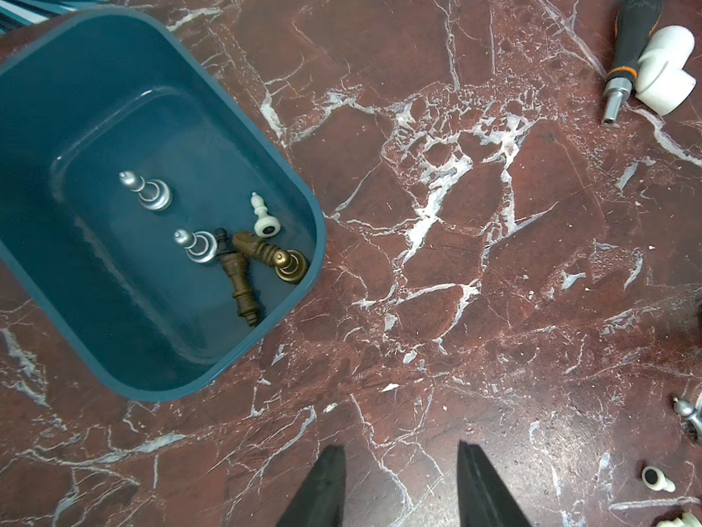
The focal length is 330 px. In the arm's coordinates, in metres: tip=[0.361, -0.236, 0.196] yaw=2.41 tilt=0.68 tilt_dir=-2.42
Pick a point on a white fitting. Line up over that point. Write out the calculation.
White fitting: pixel (664, 83)
Where the gripper would land: (379, 383)
Error right in the image ≈ 0.254 m
Error up in the image ≈ 0.245 m
Image right, in the arm's axes = (cos(yaw), sin(yaw)) = (cos(2.41), sin(2.41)) = (-0.744, 0.668)
Image up, in the arm's axes = (-sin(yaw), cos(yaw)) = (-0.668, -0.744)
Move = error right × image right + error up × image up = 0.254 × (-0.744, 0.668) + 0.245 × (-0.668, -0.744) = (-0.353, -0.013) m
Target = tip + move = (0.361, -0.236) + (-0.353, -0.013) = (0.008, -0.249) m
Length of the move = √((-0.353)² + (-0.013)²) = 0.353 m
Lined up already (within 0.02 m)? 0.353 ≥ 0.02, so no
